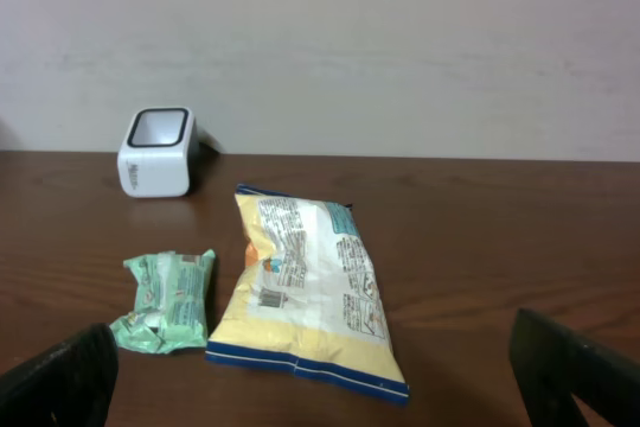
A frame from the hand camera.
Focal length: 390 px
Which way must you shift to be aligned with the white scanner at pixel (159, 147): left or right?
Easy: left.
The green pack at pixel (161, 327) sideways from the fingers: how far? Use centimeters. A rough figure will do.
Around 10 cm to the left.
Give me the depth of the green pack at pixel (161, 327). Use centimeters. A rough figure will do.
I'd say 28 cm.
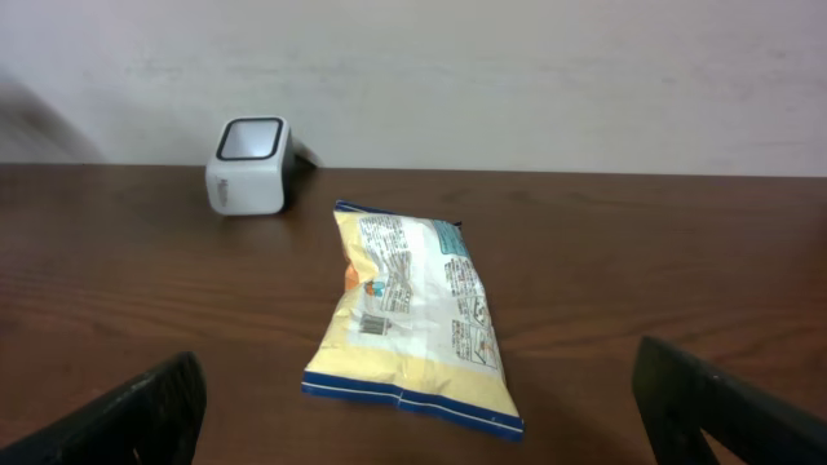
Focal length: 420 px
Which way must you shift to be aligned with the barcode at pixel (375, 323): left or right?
Easy: left.
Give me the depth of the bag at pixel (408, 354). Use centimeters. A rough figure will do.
I'd say 25 cm.
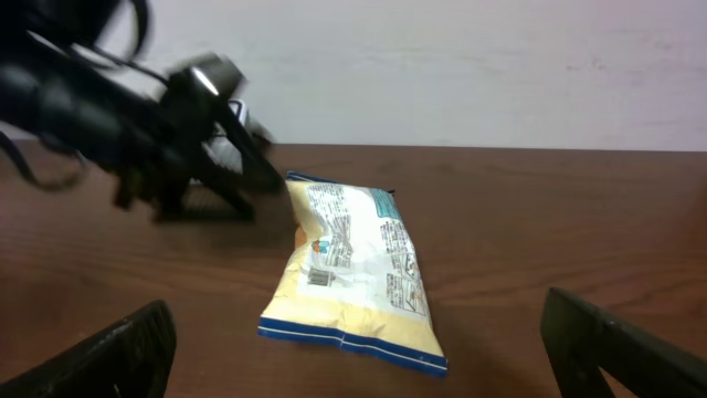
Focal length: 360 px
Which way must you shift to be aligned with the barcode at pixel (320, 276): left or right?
Easy: left.
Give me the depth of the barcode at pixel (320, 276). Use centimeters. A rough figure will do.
I'd say 27 cm.
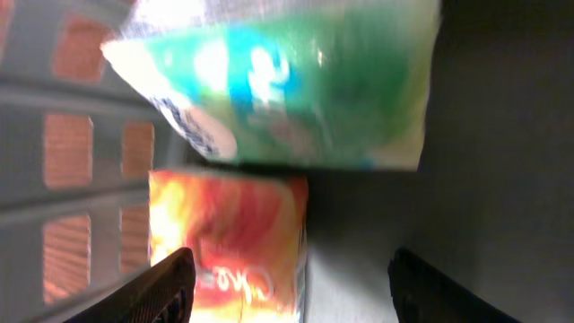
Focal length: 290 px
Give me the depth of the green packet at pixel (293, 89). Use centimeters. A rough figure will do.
I'd say 6 cm.
